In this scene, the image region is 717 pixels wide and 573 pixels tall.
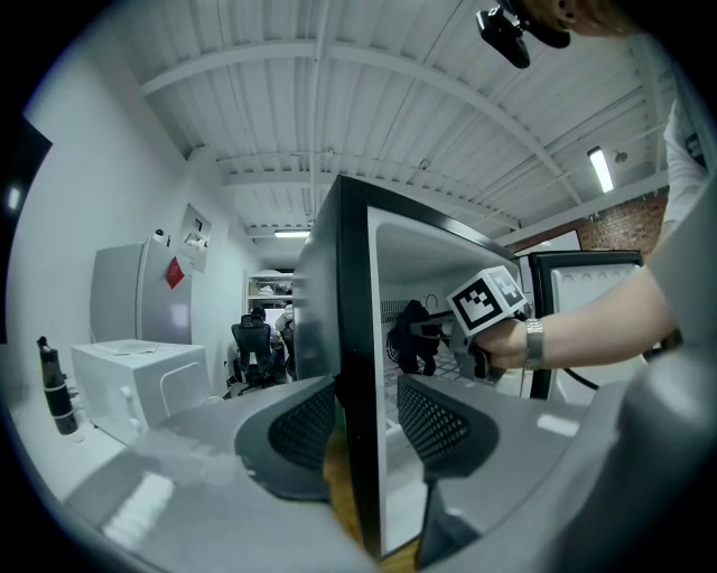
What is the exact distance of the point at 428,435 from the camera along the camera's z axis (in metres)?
0.066

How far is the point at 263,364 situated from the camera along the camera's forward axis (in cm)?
197.2

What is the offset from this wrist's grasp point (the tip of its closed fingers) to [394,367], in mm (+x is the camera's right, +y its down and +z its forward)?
(54, 112, 232)

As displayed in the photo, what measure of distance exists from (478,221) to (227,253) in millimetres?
4655

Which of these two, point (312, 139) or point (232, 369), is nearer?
point (312, 139)

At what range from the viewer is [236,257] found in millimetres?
2605

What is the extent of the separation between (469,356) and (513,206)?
3.897m

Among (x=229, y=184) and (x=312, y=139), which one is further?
(x=229, y=184)

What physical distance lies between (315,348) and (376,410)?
0.215 ft

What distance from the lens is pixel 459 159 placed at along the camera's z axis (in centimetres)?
167.0

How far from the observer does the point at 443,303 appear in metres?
0.455

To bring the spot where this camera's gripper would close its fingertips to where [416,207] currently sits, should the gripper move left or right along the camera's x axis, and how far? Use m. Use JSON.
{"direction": "right", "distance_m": 0.035}

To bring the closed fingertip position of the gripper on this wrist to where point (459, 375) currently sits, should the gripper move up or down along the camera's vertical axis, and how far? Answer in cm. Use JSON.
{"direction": "down", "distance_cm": 9.6}

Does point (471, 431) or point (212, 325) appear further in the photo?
point (212, 325)

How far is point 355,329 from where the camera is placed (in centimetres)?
9.6

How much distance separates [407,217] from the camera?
5.06 inches

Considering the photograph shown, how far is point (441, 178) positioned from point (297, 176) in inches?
79.20

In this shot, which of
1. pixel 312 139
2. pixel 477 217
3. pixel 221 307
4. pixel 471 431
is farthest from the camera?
pixel 477 217

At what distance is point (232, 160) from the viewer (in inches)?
56.63

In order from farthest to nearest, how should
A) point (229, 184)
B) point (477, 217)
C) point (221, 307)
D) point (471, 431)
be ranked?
point (477, 217) > point (221, 307) > point (229, 184) > point (471, 431)

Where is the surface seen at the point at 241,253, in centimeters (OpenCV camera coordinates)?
(-239.5, -72.2, 278.8)

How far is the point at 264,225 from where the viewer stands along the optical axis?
3156 millimetres

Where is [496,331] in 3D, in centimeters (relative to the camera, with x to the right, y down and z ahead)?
(17.0, 5.3, 18.5)

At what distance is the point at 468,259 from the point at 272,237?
4.233m

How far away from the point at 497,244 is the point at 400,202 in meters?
0.215

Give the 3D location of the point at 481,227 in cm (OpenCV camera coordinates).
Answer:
(257.1, -141.6, 322.7)

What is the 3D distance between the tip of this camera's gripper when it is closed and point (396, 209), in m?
0.118
